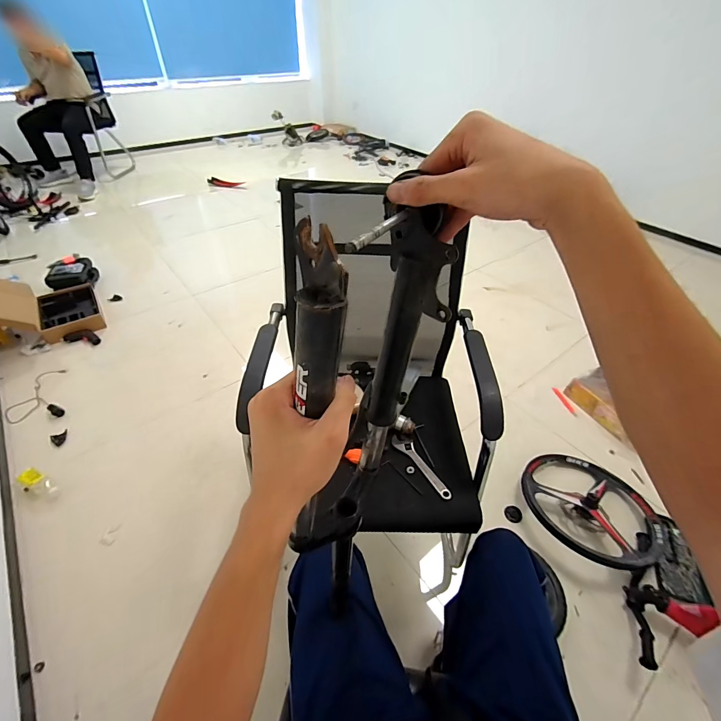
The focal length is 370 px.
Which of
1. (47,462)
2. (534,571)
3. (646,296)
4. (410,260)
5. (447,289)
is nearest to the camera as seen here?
(646,296)

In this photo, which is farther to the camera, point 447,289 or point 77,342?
point 77,342

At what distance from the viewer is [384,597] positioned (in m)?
1.054

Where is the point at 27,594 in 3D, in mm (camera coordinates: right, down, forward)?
(-934, 656, 1028)

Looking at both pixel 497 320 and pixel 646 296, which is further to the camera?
pixel 497 320

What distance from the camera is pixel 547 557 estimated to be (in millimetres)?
1141

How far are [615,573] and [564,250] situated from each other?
48.94 inches

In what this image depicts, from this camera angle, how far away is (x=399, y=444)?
2.899ft

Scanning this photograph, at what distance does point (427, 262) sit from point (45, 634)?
1383 mm

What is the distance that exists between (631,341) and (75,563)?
145.9cm

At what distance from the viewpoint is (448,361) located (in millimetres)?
1108

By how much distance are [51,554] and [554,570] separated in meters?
1.519

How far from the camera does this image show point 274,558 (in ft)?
0.886

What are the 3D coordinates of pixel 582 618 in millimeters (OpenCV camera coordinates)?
(618, 720, 1023)

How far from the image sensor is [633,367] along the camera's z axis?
0.244 m

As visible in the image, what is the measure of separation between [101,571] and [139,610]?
168 mm

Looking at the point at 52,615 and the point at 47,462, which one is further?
the point at 47,462

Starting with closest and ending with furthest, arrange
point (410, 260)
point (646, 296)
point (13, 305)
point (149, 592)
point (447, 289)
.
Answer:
point (646, 296), point (410, 260), point (447, 289), point (149, 592), point (13, 305)

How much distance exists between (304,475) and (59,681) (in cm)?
120.2

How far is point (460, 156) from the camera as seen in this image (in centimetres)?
26.9

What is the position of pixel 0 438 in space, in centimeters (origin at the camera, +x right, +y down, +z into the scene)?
(-135.6, 29.5, 137.9)

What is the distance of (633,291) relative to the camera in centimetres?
22.9

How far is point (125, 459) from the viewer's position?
137.7 centimetres
